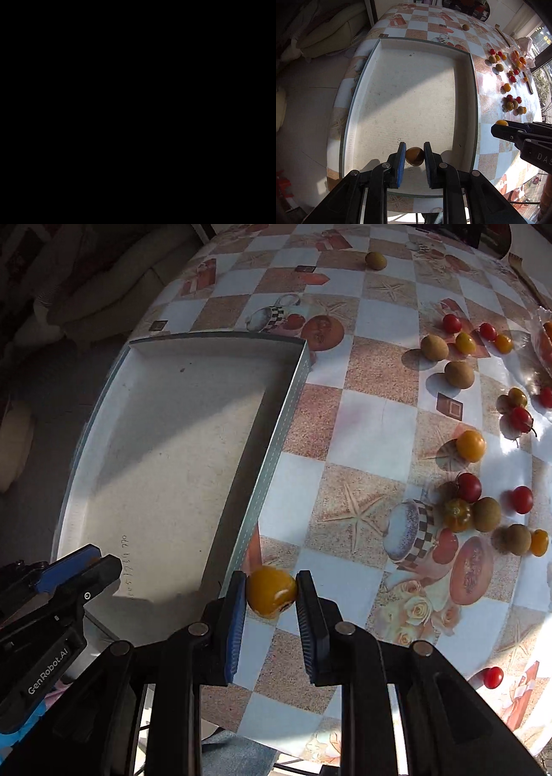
**Question:** I want to know how far the brown kiwi-like fruit at pixel (415, 156) is from the camera. (Unit: cm)
**Answer:** approx. 11.5 centimetres

**Question:** Tell me the distance from the camera to the white tray at pixel (383, 43). (Unit: cm)
**Answer:** approx. 19.4 centimetres

**Question:** The point at (440, 130): how much farther than the yellow tomato at pixel (502, 122) in cm?
**Answer:** approx. 5.9 centimetres

**Question:** Are the camera and the point at (445, 181) separated by more than 5 centimetres? (Y/N)
**Answer:** Y

**Question:** Estimate, in the real 3D scene, the distance from the yellow tomato at pixel (502, 122) to the brown kiwi-like fruit at pixel (415, 156). (Unit: cm)
**Answer:** approx. 13.9 centimetres

**Question:** Less than 33 centimetres from the camera: is that where the point at (368, 123) is? (Y/N)
**Answer:** Y

